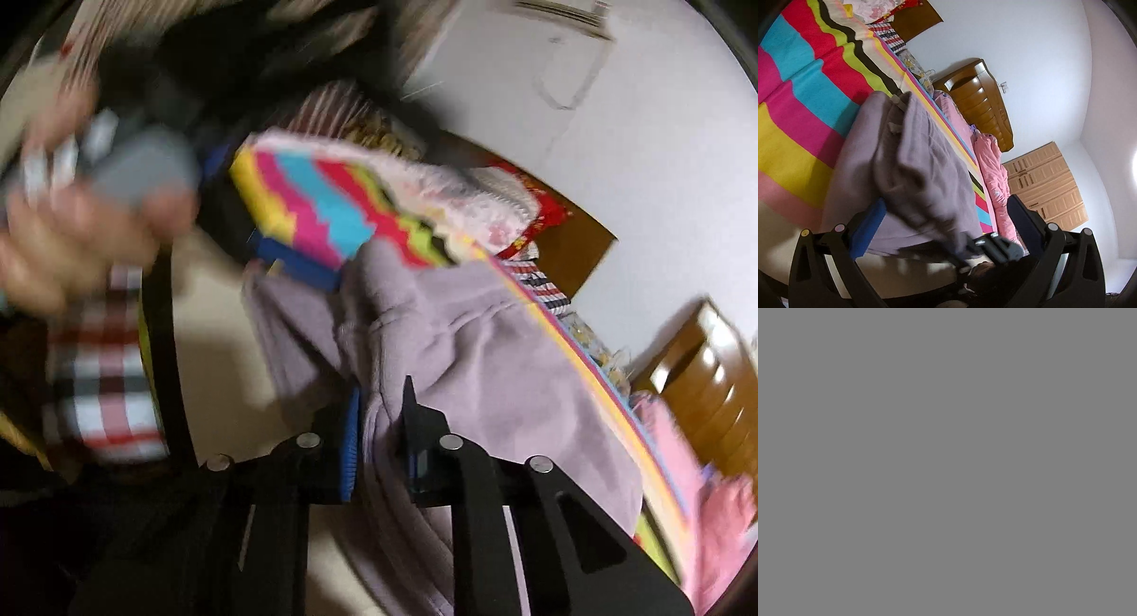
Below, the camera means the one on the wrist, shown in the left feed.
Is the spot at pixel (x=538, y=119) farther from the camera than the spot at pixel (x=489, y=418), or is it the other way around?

The spot at pixel (x=538, y=119), by depth.

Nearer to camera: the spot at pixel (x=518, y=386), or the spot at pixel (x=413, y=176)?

The spot at pixel (x=518, y=386), I think.

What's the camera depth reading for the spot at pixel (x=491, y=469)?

I'd say 64 mm.

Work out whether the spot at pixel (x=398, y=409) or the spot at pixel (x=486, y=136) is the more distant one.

The spot at pixel (x=486, y=136) is more distant.

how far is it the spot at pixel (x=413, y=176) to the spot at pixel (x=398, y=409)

They're about 1505 mm apart.

